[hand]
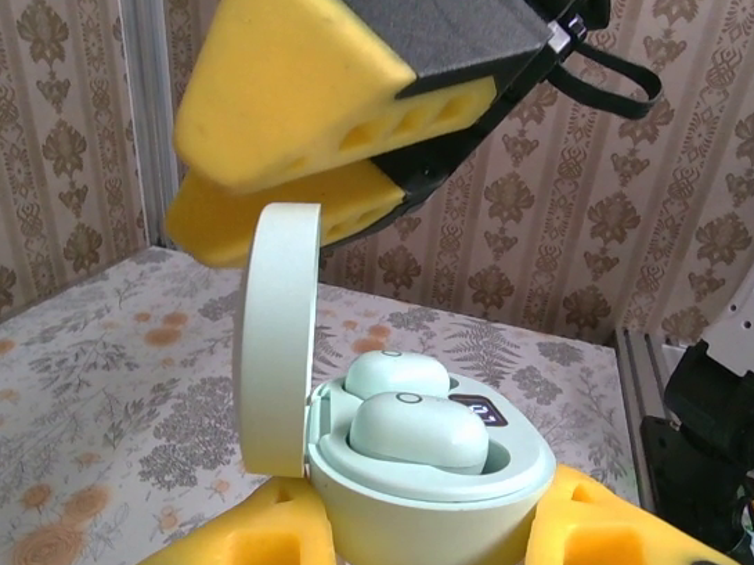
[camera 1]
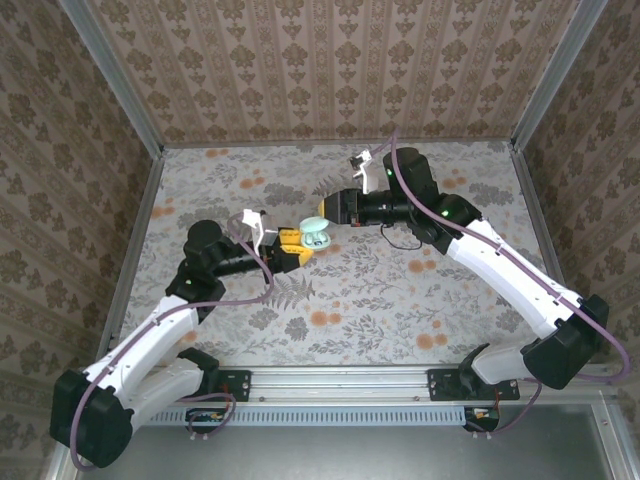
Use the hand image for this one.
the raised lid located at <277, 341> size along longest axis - 4cm.
